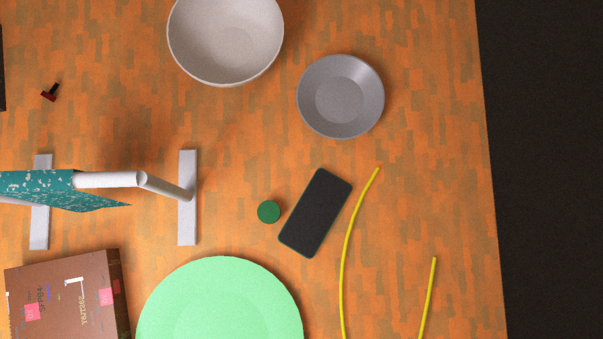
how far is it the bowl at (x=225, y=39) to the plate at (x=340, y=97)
0.227 m

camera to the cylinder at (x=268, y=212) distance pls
0.757 m

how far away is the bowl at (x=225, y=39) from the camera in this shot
0.821 m

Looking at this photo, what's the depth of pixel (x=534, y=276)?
1.675 m

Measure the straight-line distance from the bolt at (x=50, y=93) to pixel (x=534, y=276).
1.623 m

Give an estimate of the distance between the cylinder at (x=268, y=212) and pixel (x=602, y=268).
1.491 m

